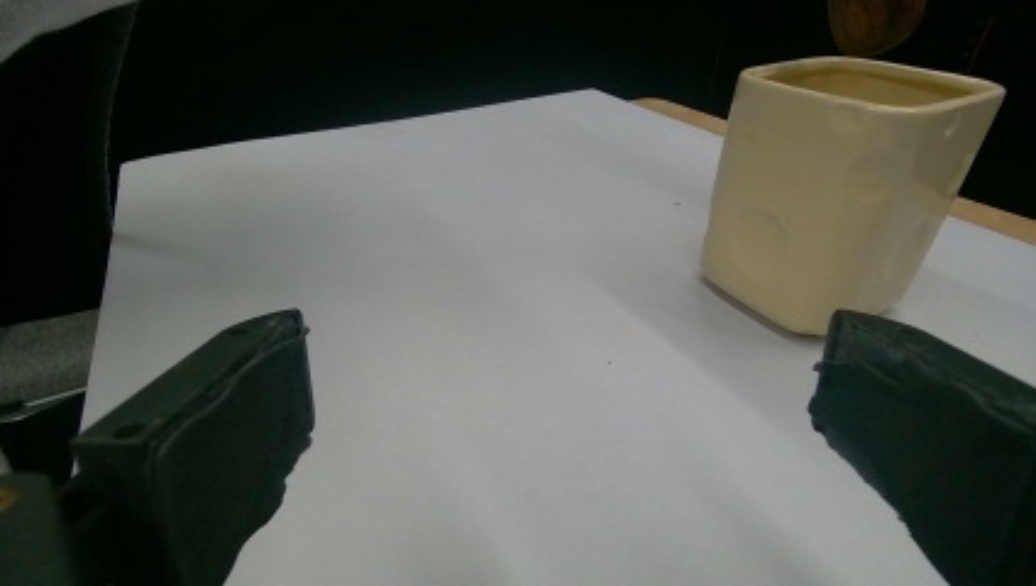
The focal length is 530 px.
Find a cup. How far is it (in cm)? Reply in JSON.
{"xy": [858, 130], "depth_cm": 19.4}
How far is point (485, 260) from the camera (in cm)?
31.8
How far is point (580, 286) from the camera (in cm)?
29.4
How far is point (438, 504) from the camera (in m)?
0.181
